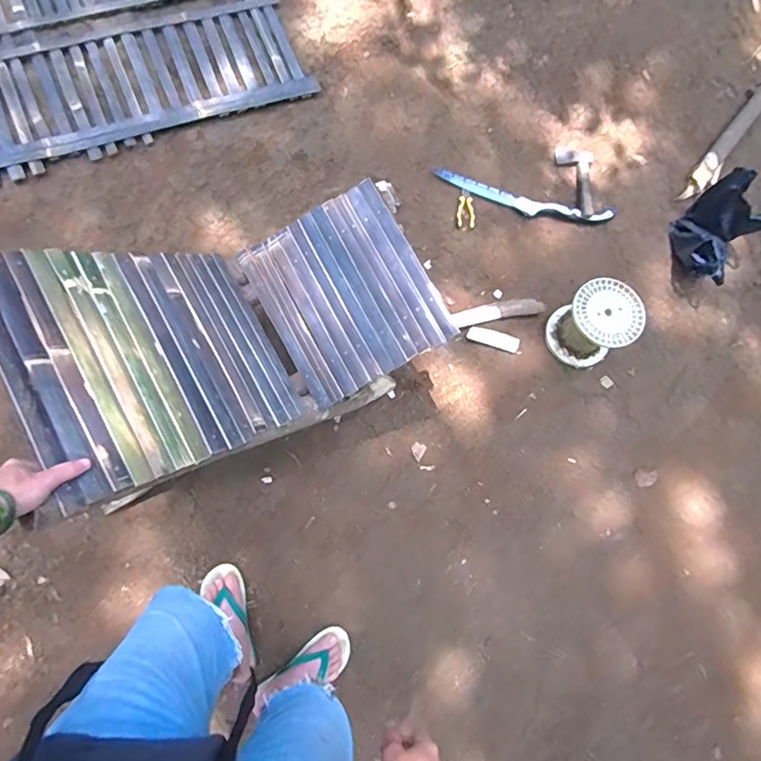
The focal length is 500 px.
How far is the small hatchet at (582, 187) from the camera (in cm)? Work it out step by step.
Edges: (584, 151), (584, 217)
True size: about 21.5 cm
Size in the image = 217 - 151 = 66 px
Distance = focal length * true size / size in the image = 500 * 21.5 / 66 = 162.9 cm
